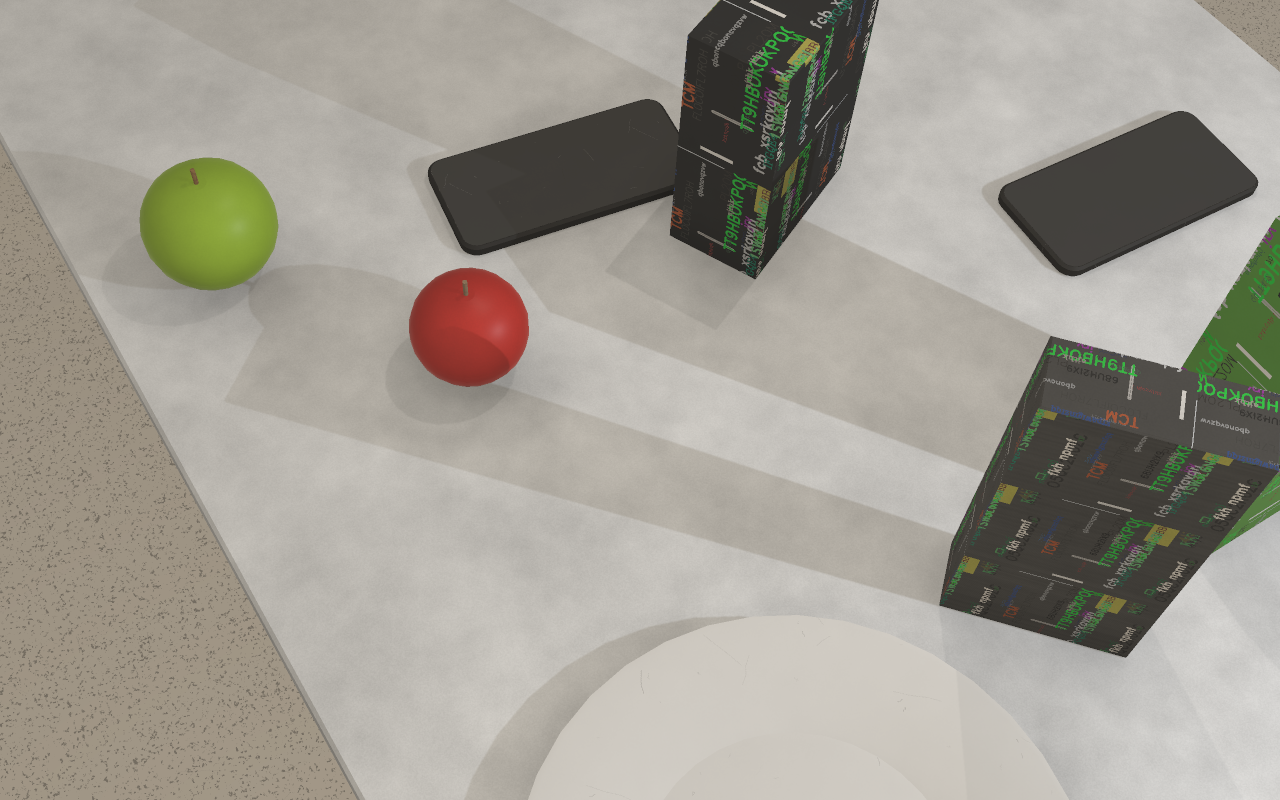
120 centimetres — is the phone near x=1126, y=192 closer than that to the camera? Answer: Yes
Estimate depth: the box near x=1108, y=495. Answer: 59.7 centimetres
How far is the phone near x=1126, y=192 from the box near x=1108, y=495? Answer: 32.4 centimetres
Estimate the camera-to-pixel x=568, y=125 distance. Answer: 87.1 centimetres
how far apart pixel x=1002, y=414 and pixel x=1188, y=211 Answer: 19.1 centimetres
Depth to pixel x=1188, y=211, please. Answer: 85.3 centimetres
